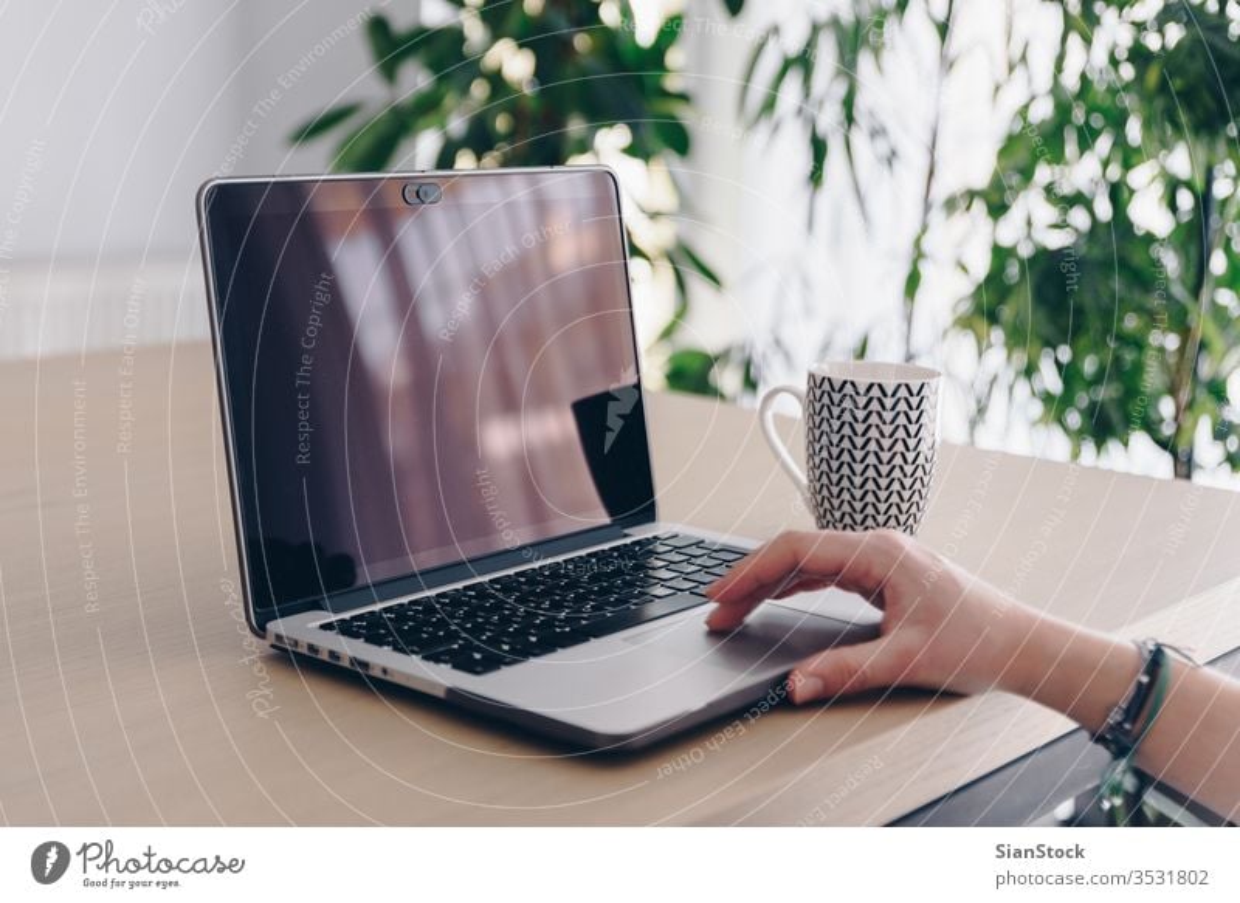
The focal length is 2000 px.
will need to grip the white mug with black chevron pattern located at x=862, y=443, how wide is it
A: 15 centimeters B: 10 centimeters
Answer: B
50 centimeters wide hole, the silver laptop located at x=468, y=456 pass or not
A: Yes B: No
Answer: A
